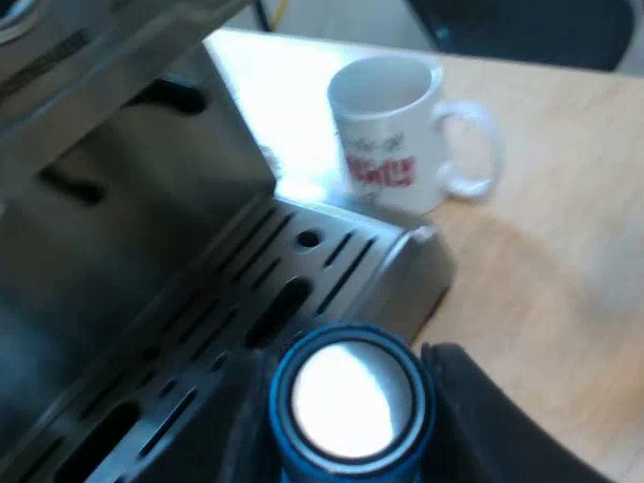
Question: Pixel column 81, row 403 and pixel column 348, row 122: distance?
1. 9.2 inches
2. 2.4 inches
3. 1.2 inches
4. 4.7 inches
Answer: 1

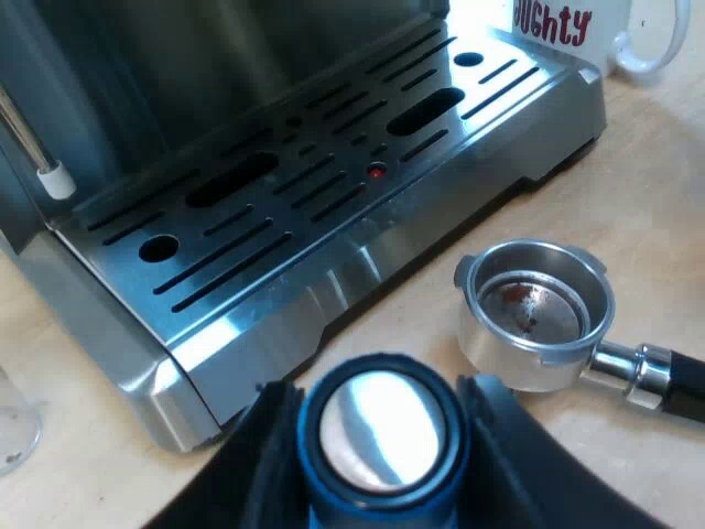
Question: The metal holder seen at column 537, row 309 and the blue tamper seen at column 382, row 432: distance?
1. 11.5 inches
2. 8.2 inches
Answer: 2

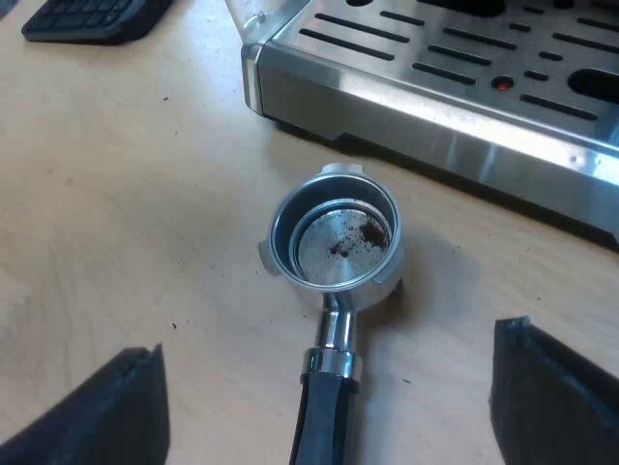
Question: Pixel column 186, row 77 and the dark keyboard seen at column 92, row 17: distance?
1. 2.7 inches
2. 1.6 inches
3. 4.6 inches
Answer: 3

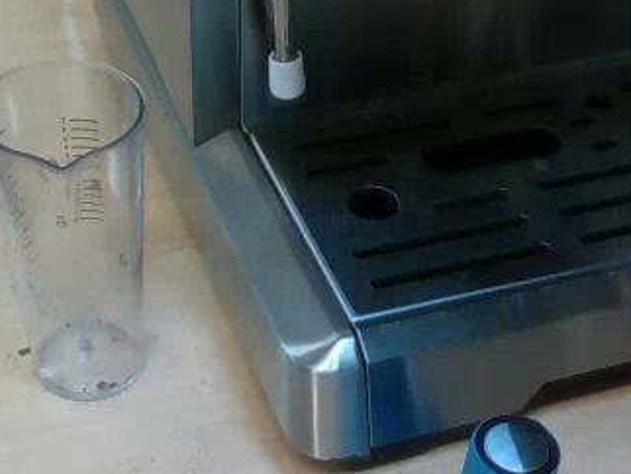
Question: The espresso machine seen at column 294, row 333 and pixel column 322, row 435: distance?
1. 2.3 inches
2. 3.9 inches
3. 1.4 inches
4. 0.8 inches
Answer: 3

